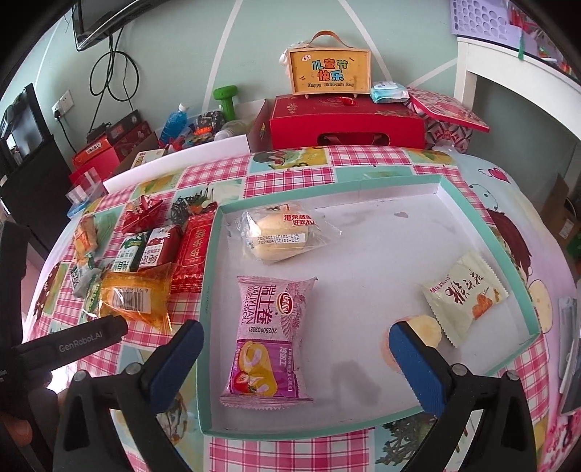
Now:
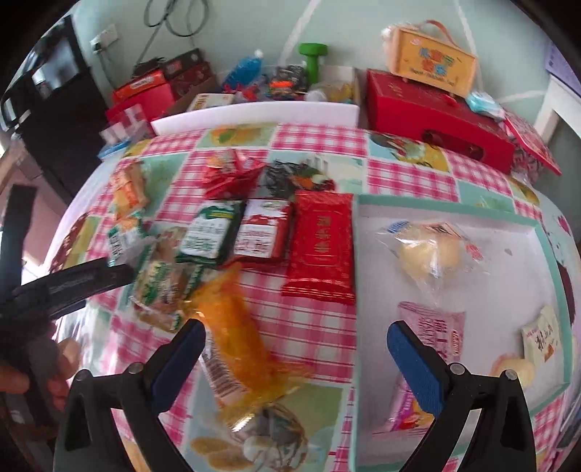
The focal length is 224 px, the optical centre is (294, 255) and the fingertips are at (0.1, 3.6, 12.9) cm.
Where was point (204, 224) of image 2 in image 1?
[124, 252]
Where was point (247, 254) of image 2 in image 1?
[144, 265]
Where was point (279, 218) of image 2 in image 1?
[165, 238]
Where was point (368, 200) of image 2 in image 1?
[230, 209]
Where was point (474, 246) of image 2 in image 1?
[308, 213]
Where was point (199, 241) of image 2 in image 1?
[120, 263]
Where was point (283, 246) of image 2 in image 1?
[167, 257]
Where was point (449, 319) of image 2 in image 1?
[283, 284]
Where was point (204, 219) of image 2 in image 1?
[124, 249]
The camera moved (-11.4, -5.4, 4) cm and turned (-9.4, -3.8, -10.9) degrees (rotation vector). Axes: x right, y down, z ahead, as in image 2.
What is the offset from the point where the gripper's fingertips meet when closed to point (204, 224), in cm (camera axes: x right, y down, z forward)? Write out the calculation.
Same point in image 1: (124, 252)
Lens distortion: too large to triangulate
Depth by eye ≈ 19.7 cm
Right of the camera ≈ -8.4 cm
Down from the camera ≈ -2.9 cm
From the fingertips = (right, down, depth) − fingertips = (-8.4, -2.9, 19.7) − (0.1, 3.6, 12.9) = (-8.5, -6.5, 6.8) cm
Between the fingers? no
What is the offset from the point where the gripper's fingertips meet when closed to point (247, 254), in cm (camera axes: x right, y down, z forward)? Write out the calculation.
Same point in image 1: (144, 265)
Lens distortion: too large to triangulate
Depth by eye ≈ 18.0 cm
Right of the camera = (x − centre x) × depth / focal length = (247 − 294) × 18.0 / 224 = -3.8 cm
Down from the camera = (y − centre y) × depth / focal length = (254 − 255) × 18.0 / 224 = -0.1 cm
From the fingertips = (right, down, depth) − fingertips = (-3.8, -0.1, 18.0) − (0.1, 3.6, 12.9) = (-3.9, -3.7, 5.1) cm
Between the fingers? no
